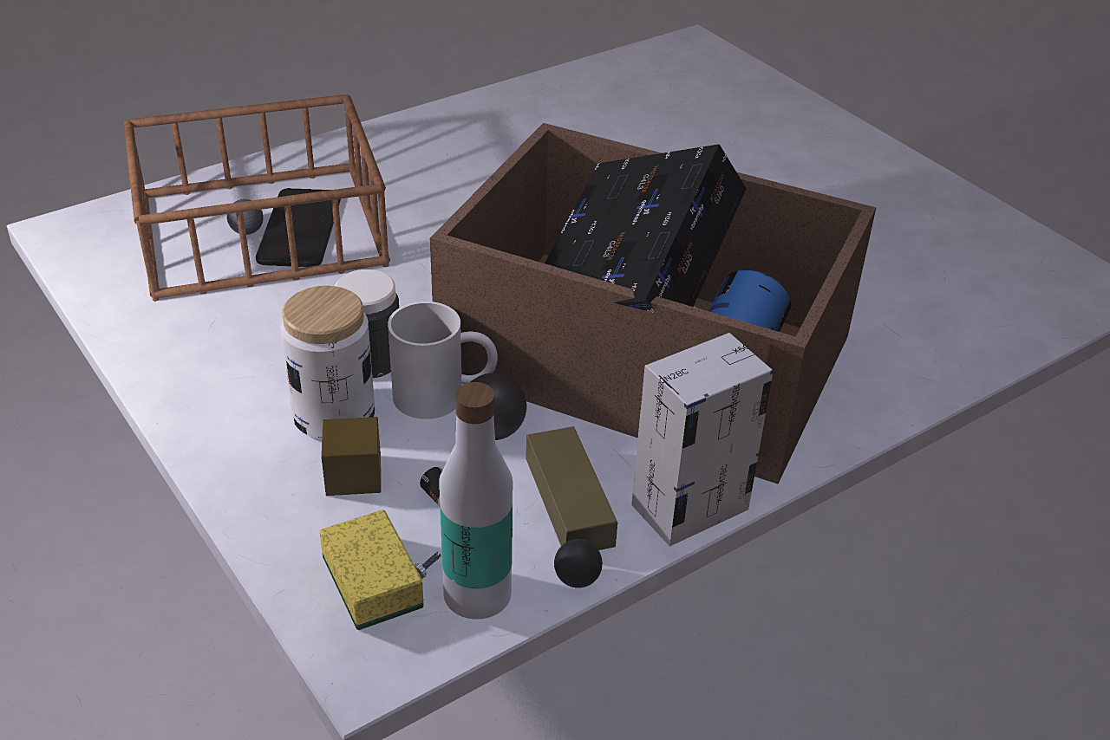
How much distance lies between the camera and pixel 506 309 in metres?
1.28

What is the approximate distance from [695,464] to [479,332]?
29.2 centimetres

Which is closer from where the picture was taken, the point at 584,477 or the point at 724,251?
the point at 584,477

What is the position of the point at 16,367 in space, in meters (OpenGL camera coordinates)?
(-1.021, 0.004, -2.453)

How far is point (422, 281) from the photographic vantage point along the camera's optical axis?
59.05 inches

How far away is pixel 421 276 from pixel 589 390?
12.33 inches

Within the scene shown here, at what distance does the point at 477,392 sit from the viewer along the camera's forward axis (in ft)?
3.27

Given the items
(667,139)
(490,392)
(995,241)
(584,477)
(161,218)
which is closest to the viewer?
(490,392)

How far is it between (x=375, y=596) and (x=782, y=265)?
0.59 metres

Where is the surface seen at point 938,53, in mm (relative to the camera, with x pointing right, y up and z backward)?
(1071, 885, -3611)

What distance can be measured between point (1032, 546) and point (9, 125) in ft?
8.24

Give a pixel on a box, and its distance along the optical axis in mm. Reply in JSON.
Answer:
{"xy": [652, 223], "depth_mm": 1262}

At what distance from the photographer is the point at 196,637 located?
1.98 m

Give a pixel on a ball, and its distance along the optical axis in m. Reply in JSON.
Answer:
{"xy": [577, 563], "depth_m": 1.122}

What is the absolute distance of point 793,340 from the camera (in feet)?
3.80

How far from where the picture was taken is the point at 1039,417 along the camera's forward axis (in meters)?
2.43

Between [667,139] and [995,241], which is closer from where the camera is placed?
[995,241]

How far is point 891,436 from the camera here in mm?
1317

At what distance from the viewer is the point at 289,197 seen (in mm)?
1425
